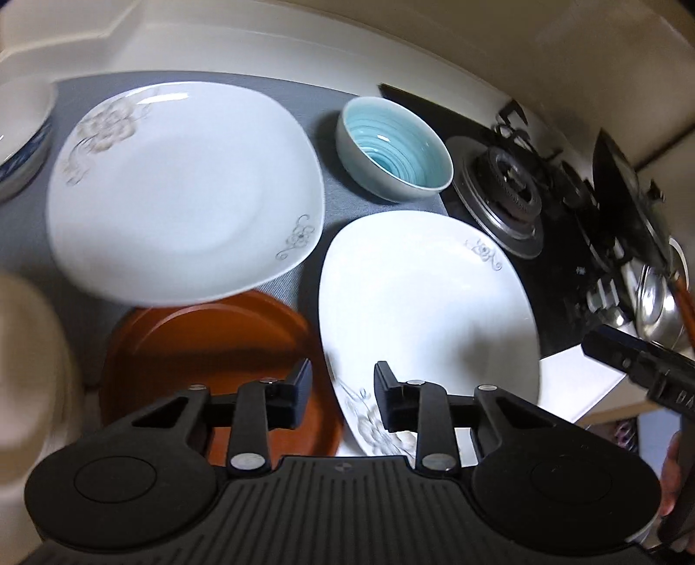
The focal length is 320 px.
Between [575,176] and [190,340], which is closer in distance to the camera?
[190,340]

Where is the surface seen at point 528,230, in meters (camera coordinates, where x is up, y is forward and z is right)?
(0.085, 0.401, 0.260)

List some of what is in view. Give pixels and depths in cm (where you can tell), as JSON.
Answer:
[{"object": "blue-patterned bowl", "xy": [21, 130]}, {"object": "grey mat", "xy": [342, 200], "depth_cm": 27.6}, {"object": "gas burner", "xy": [504, 195], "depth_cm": 36.0}, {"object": "orange plate", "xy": [208, 339], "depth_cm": 18.4}, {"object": "turquoise bowl", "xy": [393, 150], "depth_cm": 32.2}, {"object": "metal pot", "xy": [655, 304]}]

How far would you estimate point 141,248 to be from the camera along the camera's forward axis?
17.7 centimetres

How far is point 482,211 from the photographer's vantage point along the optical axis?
0.363 m

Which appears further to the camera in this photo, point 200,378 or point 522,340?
point 522,340

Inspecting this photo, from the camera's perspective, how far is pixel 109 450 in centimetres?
5.4

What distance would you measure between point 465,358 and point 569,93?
0.705 meters

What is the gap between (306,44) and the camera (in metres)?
0.372

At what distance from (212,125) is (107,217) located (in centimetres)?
11.9

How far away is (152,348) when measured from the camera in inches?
6.61

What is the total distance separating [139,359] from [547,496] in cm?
19.8

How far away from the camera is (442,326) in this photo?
0.265 metres

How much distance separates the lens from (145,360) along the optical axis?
0.537 feet

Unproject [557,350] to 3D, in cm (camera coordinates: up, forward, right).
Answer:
(-7.6, 35.3, 27.6)

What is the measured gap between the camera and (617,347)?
0.549 feet

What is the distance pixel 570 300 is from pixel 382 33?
0.504 m

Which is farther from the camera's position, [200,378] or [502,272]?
[502,272]
